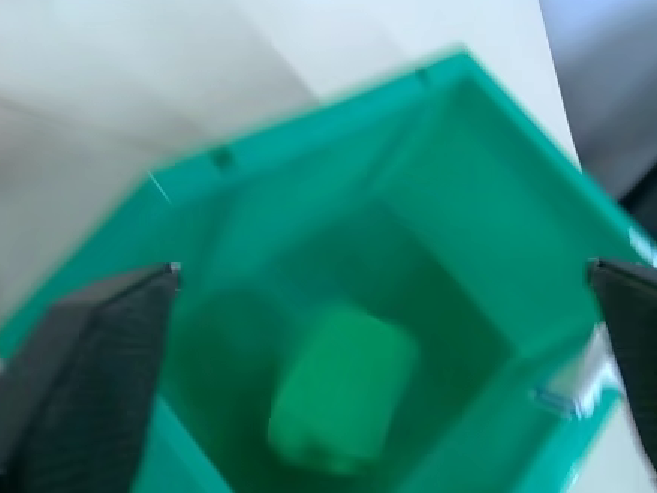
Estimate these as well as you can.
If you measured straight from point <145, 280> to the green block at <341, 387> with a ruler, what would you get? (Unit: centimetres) 13.3 centimetres
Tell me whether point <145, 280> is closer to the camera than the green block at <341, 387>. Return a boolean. True
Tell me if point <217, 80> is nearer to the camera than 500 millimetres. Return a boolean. True
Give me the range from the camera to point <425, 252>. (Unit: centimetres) 29.9 centimetres
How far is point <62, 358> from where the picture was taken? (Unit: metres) 0.065 metres
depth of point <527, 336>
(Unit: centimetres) 28.5 centimetres
